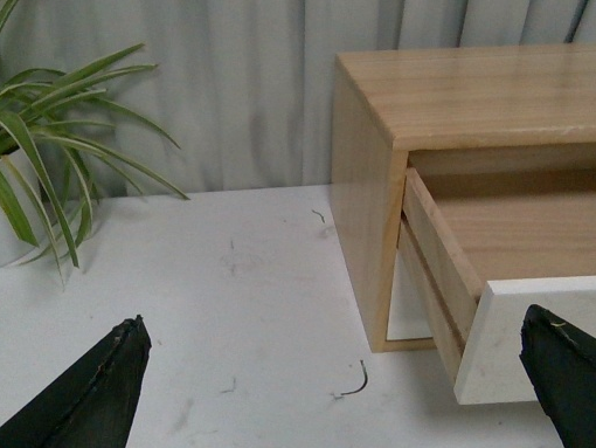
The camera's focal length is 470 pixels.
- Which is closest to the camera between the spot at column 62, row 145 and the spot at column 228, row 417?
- The spot at column 228, row 417 is the nearer one.
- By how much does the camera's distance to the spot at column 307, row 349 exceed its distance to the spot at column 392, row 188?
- Something like 9.7 cm.
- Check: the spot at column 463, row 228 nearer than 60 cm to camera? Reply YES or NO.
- YES.
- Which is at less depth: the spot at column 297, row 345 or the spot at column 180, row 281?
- The nearer one is the spot at column 297, row 345.
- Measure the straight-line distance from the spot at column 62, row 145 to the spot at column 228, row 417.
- About 32.7 cm, straight-line.
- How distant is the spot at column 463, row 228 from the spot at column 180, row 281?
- That's roughly 29.7 cm.
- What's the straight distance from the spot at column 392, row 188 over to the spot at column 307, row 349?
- It's about 17.7 cm.
